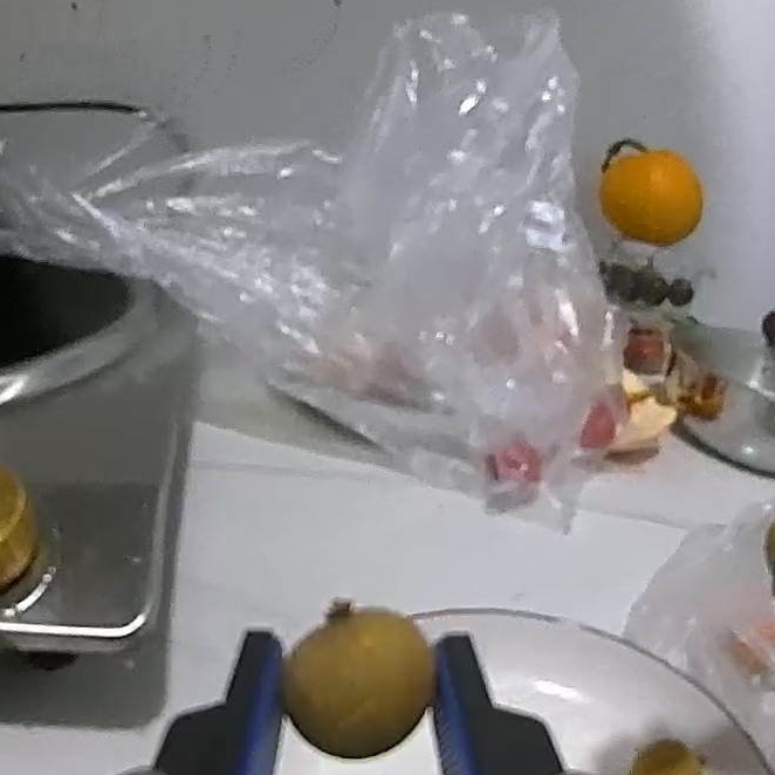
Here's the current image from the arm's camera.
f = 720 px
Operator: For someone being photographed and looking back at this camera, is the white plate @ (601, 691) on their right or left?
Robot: Left.
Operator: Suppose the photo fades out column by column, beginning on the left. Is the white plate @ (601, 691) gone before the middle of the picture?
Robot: No.
